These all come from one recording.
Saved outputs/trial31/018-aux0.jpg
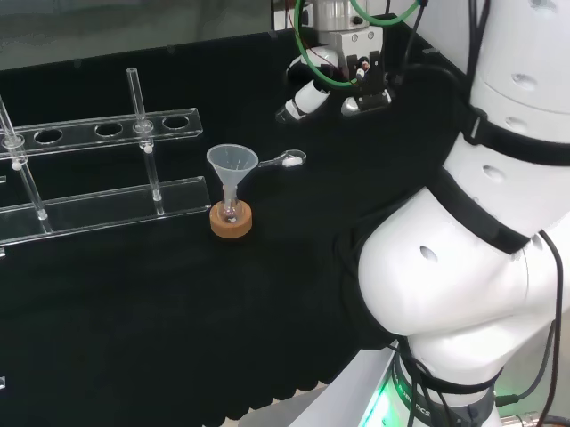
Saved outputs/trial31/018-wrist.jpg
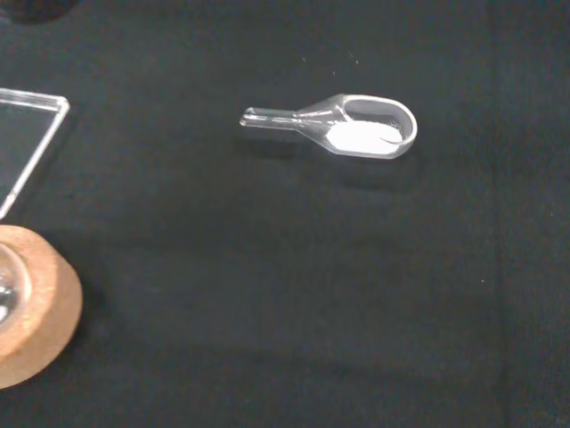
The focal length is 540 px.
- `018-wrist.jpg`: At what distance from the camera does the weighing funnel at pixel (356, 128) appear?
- Around 32.5 centimeters.
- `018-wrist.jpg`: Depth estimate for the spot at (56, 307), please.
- Around 26.9 centimeters.
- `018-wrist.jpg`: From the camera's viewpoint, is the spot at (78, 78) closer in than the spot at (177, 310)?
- No.
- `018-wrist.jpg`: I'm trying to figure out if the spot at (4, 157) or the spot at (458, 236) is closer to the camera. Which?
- The spot at (458, 236).
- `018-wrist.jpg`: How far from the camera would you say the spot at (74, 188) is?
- Around 34.0 centimeters.
